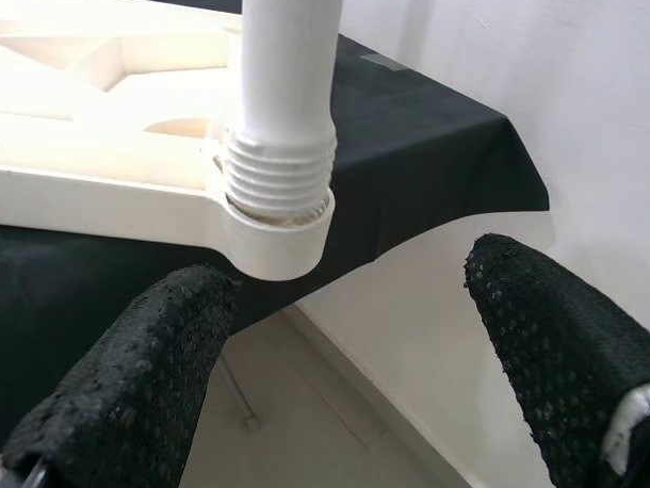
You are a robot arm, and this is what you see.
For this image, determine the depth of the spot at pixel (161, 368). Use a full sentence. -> The z-distance from the camera to the spot at pixel (161, 368) is 2.6 in.
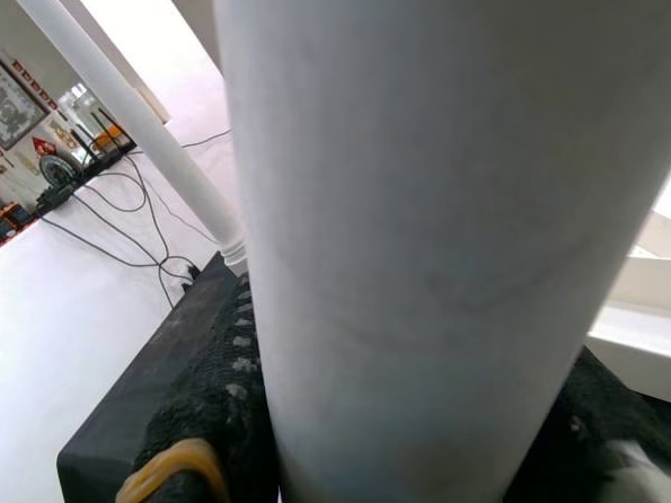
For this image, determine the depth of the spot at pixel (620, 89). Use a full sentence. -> The z-distance from the camera to the spot at pixel (620, 89) is 1.5 in.
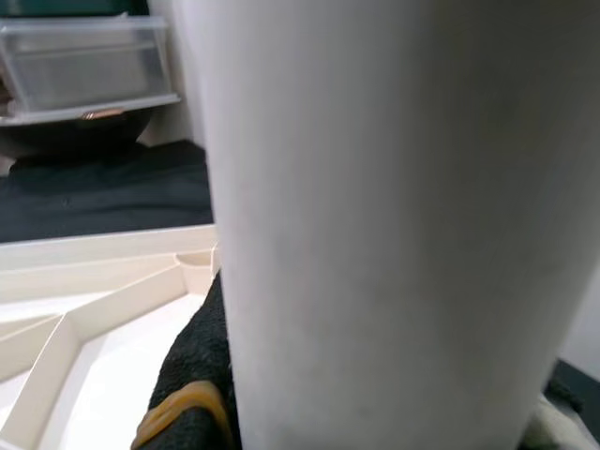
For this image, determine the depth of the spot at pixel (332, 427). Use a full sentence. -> The z-distance from the camera to the spot at pixel (332, 427) is 2.4 in.
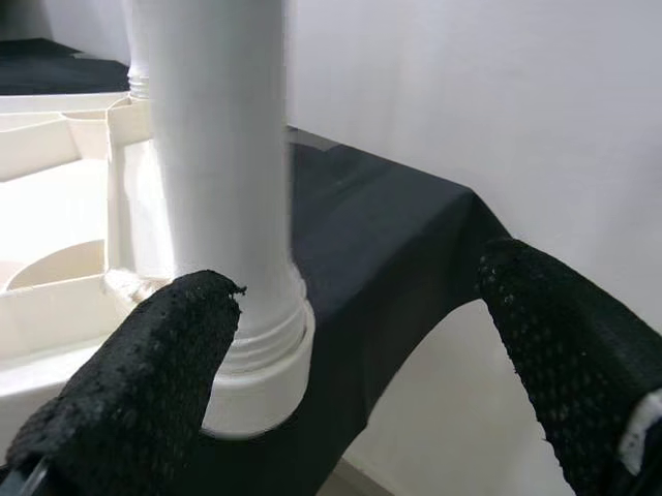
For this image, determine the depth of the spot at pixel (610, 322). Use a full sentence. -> The z-distance from the camera to the spot at pixel (610, 322) is 2.6 in.
